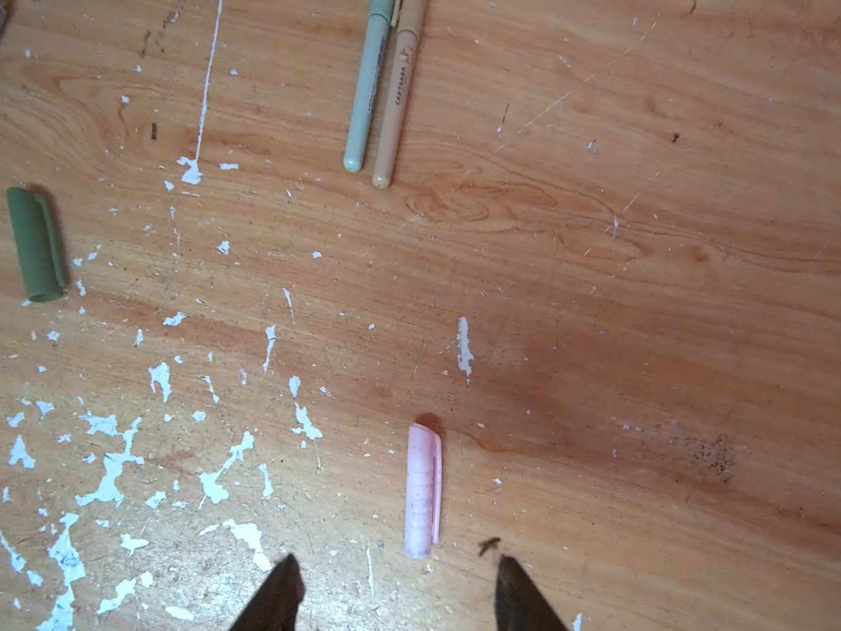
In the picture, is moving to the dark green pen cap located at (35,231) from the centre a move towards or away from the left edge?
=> Towards
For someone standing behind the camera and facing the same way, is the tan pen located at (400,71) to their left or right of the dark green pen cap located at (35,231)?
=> Right
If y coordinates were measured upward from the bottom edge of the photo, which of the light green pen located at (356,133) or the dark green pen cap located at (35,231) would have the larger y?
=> The light green pen
